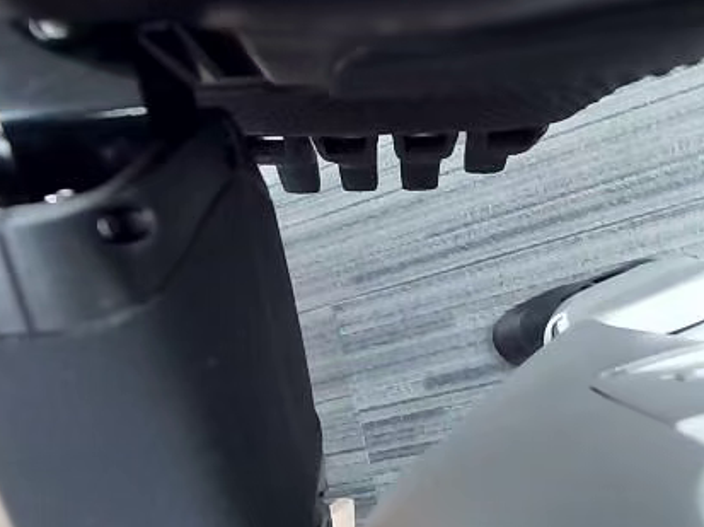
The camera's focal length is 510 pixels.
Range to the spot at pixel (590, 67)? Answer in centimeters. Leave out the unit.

5.6

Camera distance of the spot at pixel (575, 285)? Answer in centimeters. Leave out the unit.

54.4

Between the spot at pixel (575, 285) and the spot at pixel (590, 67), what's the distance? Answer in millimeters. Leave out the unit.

534

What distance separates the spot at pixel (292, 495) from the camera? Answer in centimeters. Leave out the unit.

6.7

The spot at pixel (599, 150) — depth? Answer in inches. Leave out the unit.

22.1

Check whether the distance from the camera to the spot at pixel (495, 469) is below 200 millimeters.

yes

